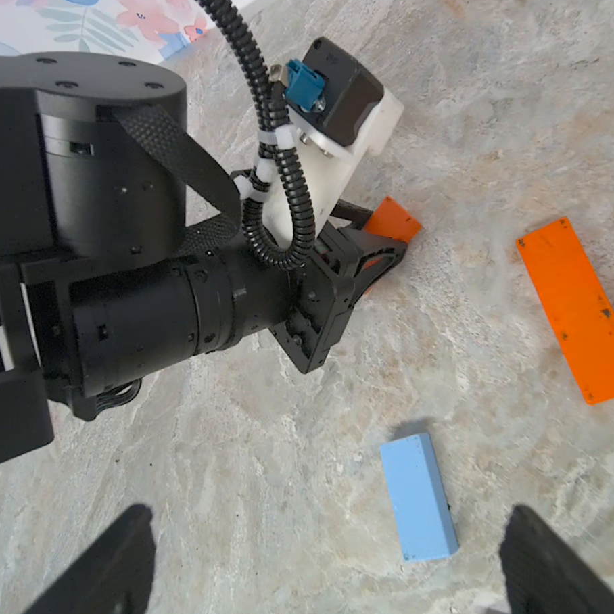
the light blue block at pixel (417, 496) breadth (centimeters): 3.2
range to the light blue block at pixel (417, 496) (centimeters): 26.1
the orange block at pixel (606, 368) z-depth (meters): 0.225
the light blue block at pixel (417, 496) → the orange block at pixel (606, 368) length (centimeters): 12.1
